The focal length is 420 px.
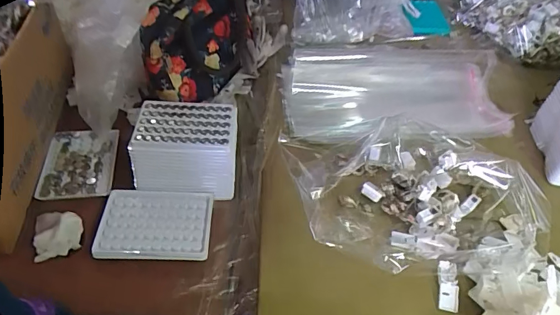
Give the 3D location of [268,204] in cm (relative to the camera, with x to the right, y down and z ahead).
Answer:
(-1.4, 5.7, 51.2)

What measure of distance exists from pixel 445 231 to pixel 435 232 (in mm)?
11

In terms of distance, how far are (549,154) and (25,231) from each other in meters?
0.703

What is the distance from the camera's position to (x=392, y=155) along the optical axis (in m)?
0.562

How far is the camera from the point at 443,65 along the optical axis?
705 millimetres

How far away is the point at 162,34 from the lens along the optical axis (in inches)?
21.74

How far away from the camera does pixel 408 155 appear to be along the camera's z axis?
569 millimetres

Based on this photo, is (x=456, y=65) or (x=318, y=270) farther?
(x=456, y=65)

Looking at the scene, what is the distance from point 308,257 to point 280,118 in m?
0.231

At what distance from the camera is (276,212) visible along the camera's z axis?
0.503 metres

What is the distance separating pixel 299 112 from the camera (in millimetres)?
638

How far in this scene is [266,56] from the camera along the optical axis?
2.409ft

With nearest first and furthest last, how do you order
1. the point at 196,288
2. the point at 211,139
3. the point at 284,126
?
1. the point at 196,288
2. the point at 211,139
3. the point at 284,126

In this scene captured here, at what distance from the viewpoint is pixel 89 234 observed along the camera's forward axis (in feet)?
1.671

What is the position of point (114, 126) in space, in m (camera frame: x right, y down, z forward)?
(-0.257, -0.049, 0.652)

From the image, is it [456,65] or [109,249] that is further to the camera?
[456,65]

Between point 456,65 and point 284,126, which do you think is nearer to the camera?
point 284,126

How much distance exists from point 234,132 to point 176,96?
0.126 meters

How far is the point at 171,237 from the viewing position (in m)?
0.504

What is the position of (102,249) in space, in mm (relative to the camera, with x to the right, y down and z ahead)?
(-203, 105, 481)

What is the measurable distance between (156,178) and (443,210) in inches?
13.93

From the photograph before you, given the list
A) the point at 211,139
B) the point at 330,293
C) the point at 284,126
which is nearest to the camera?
the point at 330,293

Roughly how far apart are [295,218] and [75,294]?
25.3cm
